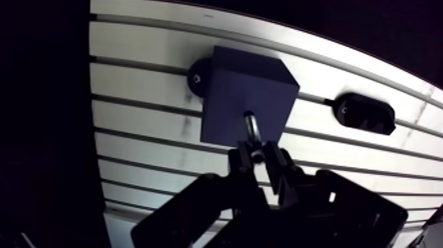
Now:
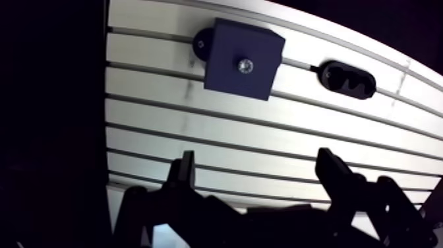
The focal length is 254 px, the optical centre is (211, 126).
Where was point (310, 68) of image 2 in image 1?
[324, 102]
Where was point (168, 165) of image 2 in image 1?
[167, 196]
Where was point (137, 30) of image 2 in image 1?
[124, 60]
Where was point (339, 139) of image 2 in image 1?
[346, 170]
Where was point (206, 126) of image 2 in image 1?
[206, 161]
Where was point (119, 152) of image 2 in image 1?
[115, 183]
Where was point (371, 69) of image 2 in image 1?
[390, 100]
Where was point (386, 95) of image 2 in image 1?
[403, 126]
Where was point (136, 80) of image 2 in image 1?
[126, 114]
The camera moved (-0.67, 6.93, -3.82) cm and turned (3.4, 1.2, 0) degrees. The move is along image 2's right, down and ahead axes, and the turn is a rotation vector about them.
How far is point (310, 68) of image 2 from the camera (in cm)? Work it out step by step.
Match in image 1: (324, 102)
Lens distortion: too large to triangulate
Depth by eye ≈ 34.2 cm
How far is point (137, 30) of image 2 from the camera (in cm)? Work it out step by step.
Match in image 1: (124, 60)
Lens distortion: too large to triangulate
Depth by eye ≈ 31.5 cm
